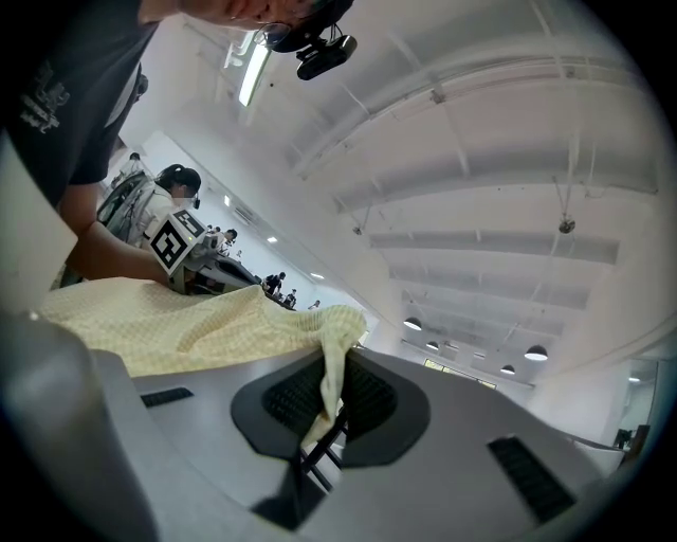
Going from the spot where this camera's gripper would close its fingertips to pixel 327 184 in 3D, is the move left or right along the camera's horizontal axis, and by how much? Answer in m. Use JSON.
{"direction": "left", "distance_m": 0.240}

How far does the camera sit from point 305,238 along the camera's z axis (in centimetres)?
380.0

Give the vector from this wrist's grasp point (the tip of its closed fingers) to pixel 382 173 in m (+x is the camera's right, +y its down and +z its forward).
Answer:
(0.751, -1.676, 2.334)

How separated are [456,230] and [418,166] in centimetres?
147.4

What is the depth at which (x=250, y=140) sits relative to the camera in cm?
256.3

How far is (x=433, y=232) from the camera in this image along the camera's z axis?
302.7 centimetres

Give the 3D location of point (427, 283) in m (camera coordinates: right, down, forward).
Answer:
(2.532, 0.430, 4.182)

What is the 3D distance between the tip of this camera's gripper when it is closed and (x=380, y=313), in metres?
5.923

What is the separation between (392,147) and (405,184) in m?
0.678

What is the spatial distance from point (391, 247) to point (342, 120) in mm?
2980

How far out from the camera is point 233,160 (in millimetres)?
2665

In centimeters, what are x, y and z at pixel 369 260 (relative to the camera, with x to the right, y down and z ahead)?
(96.2, -22.3, 490.0)

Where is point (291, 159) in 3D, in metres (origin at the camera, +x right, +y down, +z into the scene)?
(-0.940, -2.160, 2.741)

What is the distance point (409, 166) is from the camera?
83.22 inches

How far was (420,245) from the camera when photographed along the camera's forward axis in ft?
11.151

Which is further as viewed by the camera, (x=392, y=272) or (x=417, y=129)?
(x=392, y=272)

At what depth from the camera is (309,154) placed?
239.1 cm

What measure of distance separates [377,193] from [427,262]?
86.88 inches

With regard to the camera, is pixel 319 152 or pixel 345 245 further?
pixel 345 245

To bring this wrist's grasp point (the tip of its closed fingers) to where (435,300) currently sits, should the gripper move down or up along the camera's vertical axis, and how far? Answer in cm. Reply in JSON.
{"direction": "down", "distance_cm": 99.1}

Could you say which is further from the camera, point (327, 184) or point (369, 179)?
point (327, 184)

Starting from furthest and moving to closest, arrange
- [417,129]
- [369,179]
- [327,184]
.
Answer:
[327,184] → [369,179] → [417,129]

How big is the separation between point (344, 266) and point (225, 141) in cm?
425.4

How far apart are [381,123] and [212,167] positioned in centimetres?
336.8

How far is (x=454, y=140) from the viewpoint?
4.712 ft

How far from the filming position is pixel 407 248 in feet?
12.057

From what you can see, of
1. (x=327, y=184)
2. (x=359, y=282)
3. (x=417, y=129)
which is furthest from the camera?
(x=359, y=282)
